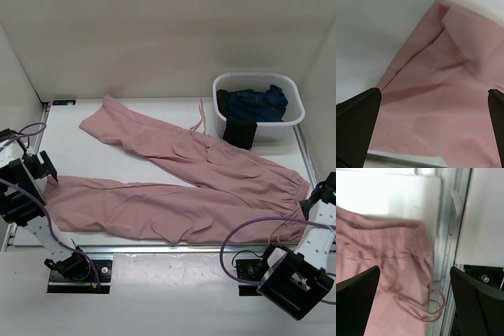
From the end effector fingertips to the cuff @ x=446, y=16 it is 6.0 centimeters.
